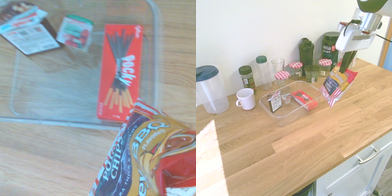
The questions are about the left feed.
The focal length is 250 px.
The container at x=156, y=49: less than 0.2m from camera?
No.
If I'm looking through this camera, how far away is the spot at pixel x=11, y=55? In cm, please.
About 44.1cm.
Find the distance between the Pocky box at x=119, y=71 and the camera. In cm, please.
About 35.9cm.
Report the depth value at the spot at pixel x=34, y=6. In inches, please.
About 13.7in.
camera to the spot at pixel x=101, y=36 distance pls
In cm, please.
About 41.0cm.
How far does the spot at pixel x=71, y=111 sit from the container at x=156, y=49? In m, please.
About 0.166m.
